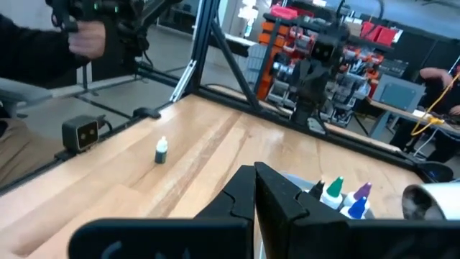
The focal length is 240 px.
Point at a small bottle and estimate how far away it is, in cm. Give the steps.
Pixel: (162, 144)
Edge pixels: (159, 163), (163, 136)
Span in the image = √((163 − 159)² + (163 − 136)²) = 27 px
Real span ≈ 4.8 cm
Distance = focal length × real span ÷ span in the image = 240 × 4.8 ÷ 27 = 42.7 cm
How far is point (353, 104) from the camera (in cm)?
208.4
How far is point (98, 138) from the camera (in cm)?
42.5
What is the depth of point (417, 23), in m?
3.383
